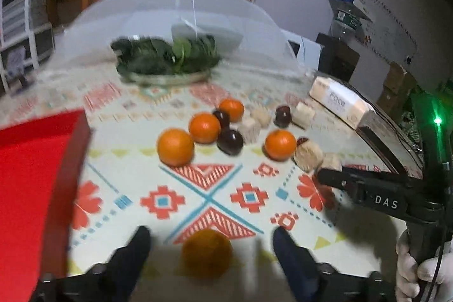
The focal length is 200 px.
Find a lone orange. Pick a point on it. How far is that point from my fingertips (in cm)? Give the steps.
Where the fingertips would meet: at (211, 227), depth ≈ 13.1 cm
Lone orange: at (207, 258), depth ≈ 11.4 cm
Forward = object depth - fingertip depth = 11.4 - 13.1 = -1.7 cm
Right of the fingertips ≈ -0.3 cm
Down from the fingertips ≈ 1.6 cm
Total distance = √(forward² + right² + down²) = √((-1.7)² + (-0.3)² + 1.6²) = 2.4 cm
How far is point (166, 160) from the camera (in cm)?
17.3
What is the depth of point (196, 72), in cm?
29.9
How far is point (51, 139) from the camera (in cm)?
17.9
